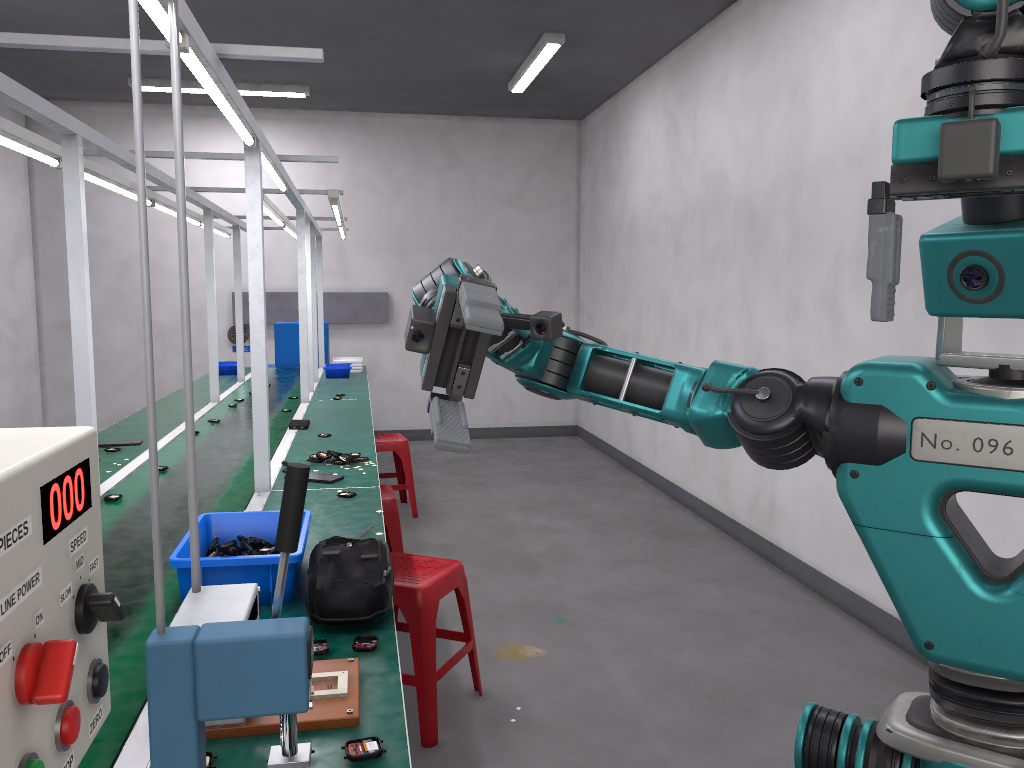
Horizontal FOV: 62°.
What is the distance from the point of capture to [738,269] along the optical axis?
4.409 metres

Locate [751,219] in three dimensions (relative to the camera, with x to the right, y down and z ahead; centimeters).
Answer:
(120.4, -82.7, 425.4)

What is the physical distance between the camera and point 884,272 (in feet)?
1.908

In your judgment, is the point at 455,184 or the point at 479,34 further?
the point at 455,184

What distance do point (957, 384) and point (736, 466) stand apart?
3.748 meters

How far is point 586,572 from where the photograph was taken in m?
3.958

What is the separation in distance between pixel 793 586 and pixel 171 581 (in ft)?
9.574

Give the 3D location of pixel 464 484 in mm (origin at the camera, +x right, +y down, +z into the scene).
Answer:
(-323, 684, 5764)

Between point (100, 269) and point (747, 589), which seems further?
point (100, 269)

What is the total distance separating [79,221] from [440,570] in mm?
1405

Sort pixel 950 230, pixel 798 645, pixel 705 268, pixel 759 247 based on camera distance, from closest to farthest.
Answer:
pixel 950 230 < pixel 798 645 < pixel 759 247 < pixel 705 268

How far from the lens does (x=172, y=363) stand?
7028 millimetres

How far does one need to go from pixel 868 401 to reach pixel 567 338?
0.378 metres

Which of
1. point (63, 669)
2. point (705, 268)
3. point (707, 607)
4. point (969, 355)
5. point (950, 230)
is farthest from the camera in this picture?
point (705, 268)

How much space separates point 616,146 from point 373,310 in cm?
243.0

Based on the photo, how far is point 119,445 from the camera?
9.961ft

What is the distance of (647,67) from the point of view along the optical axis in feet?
18.589

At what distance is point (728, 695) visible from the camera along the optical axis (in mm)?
2752

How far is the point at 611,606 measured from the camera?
3.530 m

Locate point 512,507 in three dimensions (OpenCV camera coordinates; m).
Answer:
(0.003, 0.752, 5.150)

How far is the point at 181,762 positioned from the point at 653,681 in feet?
7.409

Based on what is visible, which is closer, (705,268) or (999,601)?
(999,601)

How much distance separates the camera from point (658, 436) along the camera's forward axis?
5636 millimetres
